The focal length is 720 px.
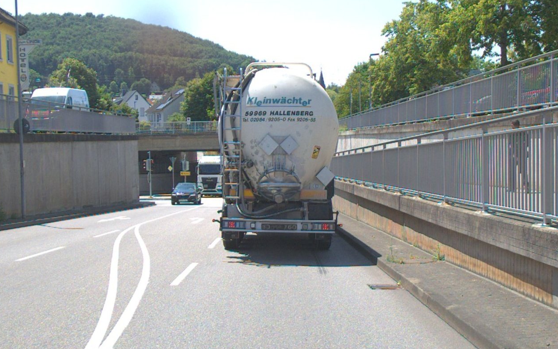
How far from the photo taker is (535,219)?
9.10m

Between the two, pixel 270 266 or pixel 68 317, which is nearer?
pixel 68 317

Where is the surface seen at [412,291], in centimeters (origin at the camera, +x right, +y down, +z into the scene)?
(191, 160, 1022)

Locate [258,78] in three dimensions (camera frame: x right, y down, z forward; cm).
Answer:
(-41, -184, 1440)

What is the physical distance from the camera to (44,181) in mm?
29825

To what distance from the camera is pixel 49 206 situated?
3047 cm

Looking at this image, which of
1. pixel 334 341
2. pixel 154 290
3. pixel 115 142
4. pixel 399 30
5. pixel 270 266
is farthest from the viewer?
pixel 399 30

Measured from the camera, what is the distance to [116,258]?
1428cm

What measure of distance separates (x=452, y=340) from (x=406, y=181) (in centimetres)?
1027

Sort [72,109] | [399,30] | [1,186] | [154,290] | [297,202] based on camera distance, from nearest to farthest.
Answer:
[154,290] → [297,202] → [1,186] → [72,109] → [399,30]

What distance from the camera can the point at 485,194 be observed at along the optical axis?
10782mm

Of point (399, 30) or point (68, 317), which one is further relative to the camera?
point (399, 30)

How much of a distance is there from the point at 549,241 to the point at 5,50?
46.9 m

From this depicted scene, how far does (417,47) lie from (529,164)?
133ft

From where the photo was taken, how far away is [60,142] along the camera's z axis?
3184cm

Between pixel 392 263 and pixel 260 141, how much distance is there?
11.7 feet

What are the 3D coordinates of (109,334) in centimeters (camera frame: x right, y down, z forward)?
(-170, 153, 721)

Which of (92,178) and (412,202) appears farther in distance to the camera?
(92,178)

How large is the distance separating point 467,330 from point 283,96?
7643 millimetres

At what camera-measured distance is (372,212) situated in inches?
881

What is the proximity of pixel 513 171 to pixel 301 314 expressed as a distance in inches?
135

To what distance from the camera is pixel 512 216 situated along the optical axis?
9697 mm

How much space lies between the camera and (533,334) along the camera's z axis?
6.55 m
